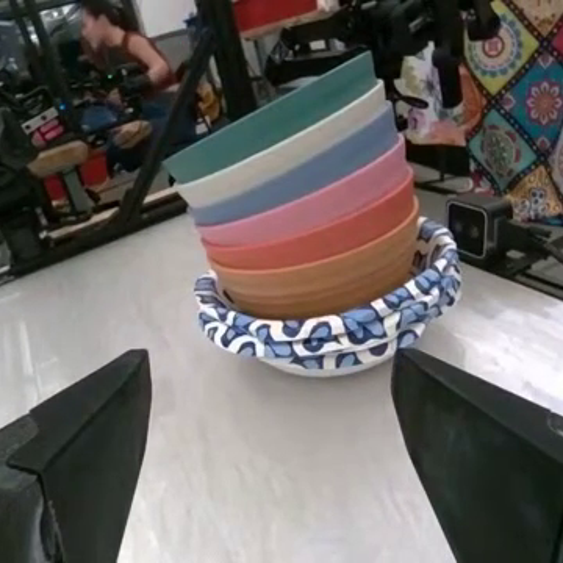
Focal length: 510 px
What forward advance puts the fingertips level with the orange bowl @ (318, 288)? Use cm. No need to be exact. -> approx. 21 cm
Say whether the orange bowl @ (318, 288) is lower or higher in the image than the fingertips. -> higher
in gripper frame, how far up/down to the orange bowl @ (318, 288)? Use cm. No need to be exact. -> down by 6 cm
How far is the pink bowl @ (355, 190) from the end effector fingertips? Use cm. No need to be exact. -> approx. 22 cm
